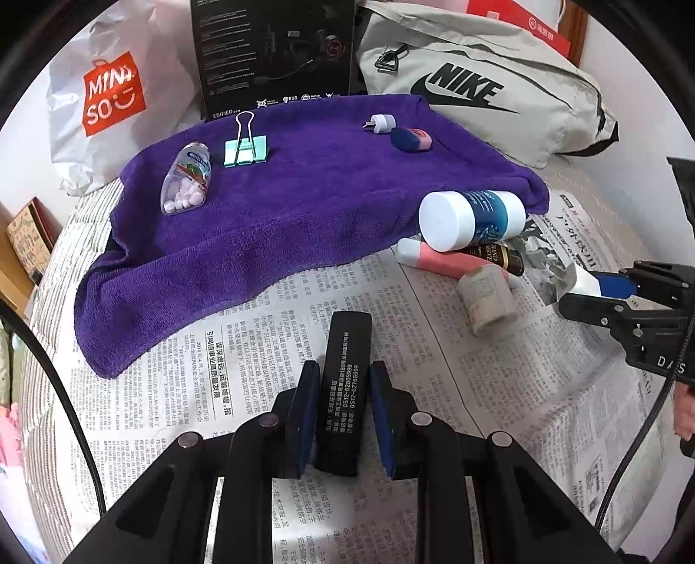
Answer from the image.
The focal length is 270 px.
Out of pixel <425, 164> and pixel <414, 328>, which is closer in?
Pixel <414, 328>.
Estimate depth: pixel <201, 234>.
168 mm.
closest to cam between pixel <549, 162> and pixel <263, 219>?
Pixel <263, 219>.
